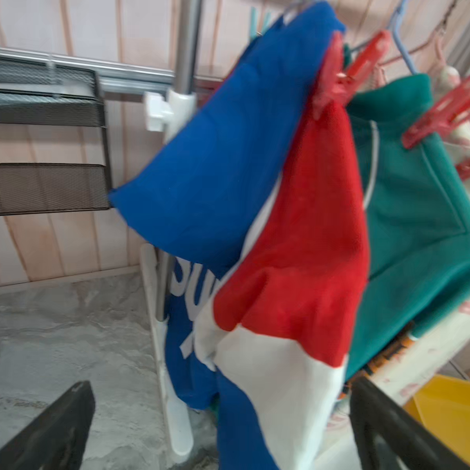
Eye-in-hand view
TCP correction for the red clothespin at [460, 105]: right by 153 millimeters / up by 85 millimeters
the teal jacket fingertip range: 163 millimeters
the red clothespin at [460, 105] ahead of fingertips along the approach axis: 123 millimeters
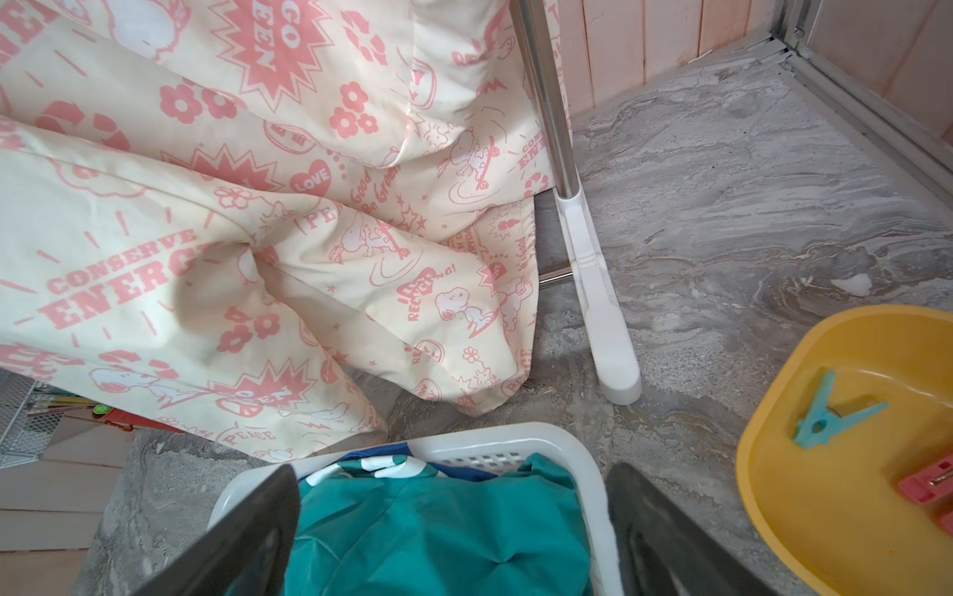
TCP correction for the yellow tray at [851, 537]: right by 242 millimeters / down by 129 millimeters
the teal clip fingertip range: 289 millimeters
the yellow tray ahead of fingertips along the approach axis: 61 millimeters
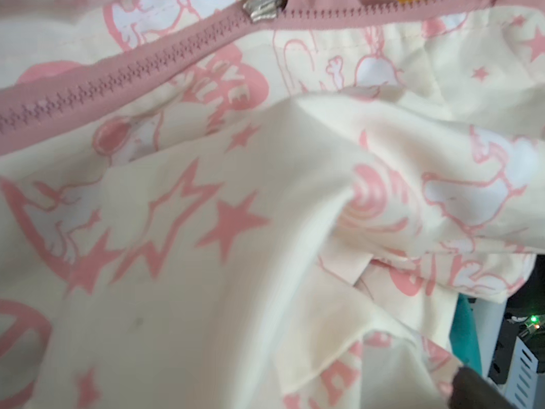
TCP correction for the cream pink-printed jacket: left by 71 millimeters / up by 66 millimeters
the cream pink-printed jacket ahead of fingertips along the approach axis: 55 millimeters
